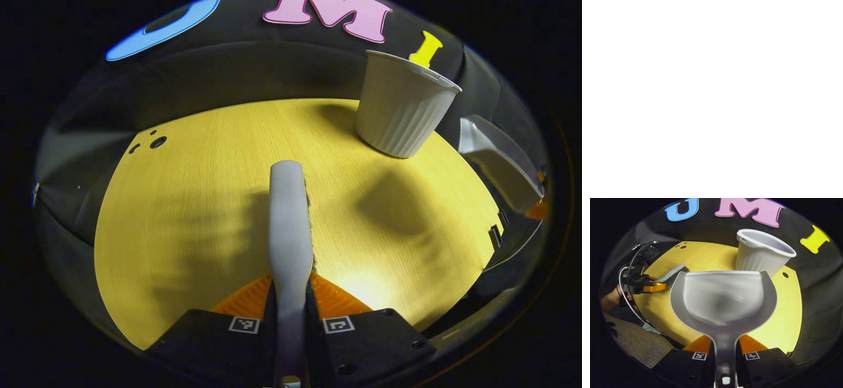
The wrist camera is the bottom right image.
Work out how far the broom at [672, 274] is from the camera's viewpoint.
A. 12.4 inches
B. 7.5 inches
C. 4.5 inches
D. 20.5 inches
A.

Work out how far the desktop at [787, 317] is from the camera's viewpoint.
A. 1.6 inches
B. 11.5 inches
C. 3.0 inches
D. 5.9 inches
B.

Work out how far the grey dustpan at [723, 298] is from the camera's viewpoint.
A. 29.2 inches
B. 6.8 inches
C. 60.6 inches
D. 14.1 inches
B.

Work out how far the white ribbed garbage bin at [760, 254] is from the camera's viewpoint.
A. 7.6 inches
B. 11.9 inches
A.

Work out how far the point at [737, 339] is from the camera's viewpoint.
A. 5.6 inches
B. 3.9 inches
B.

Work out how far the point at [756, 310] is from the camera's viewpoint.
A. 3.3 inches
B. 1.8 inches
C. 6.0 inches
C.

